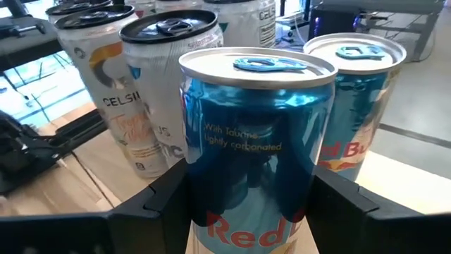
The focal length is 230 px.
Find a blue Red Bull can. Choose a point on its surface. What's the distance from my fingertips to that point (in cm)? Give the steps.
Where the fingertips would meet: at (252, 166), depth ≈ 10.9 cm
Blue Red Bull can: at (257, 142), depth ≈ 6.5 cm
Ahead = object depth - fingertip depth = 6.5 - 10.9 = -4.4 cm
Right of the fingertips ≈ -0.3 cm
Down from the fingertips ≈ -1.4 cm
Straight-line distance = sqrt(ahead^2 + right^2 + down^2) = sqrt((-4.4)^2 + (-0.3)^2 + (-1.4)^2) = 4.6 cm
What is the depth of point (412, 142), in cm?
148.5
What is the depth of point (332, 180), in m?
0.080
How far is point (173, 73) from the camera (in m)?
0.115
